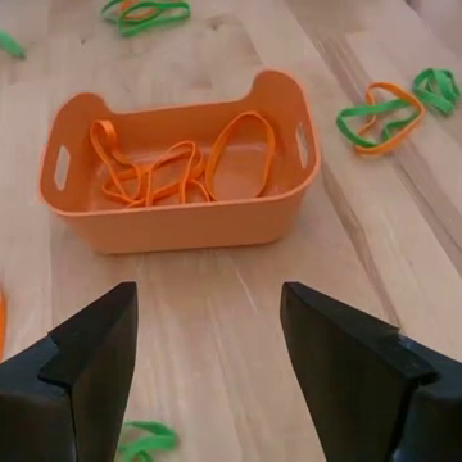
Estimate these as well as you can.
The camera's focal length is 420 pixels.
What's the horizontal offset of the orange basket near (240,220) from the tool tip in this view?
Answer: Right: 2.5 centimetres.
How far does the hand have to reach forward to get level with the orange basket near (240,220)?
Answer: 11.5 centimetres.
